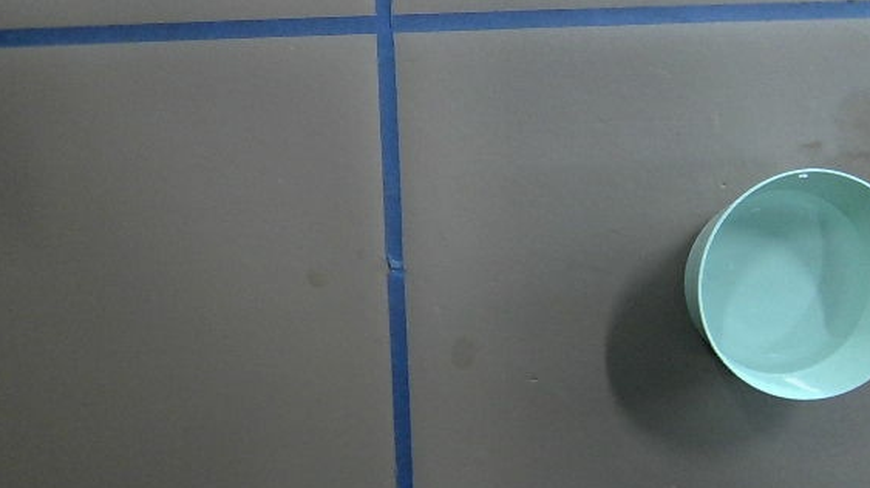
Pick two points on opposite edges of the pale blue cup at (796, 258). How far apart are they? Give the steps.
Real size: about 12.0 cm
Opposite edges: (796, 170), (796, 399)
Size in the image = 399 - 170 = 229 px
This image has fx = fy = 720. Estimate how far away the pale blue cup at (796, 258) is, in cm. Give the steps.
Depth = focal length * real size / size in the image = 720 * 12.0 / 229 = 37.7 cm
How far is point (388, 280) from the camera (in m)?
0.400
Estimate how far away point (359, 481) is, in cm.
40.7
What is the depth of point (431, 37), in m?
0.393
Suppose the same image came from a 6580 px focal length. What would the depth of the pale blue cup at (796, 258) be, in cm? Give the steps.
Depth = focal length * real size / size in the image = 6580 * 12.0 / 229 = 344.8 cm
